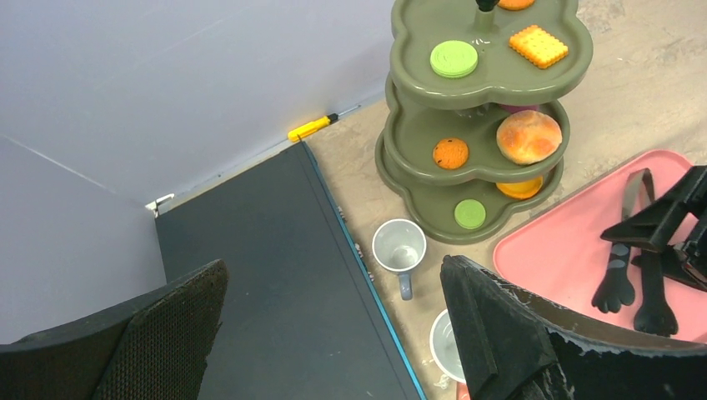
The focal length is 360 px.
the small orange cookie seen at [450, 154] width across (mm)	42
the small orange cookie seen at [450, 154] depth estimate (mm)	424
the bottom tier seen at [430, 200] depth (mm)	554
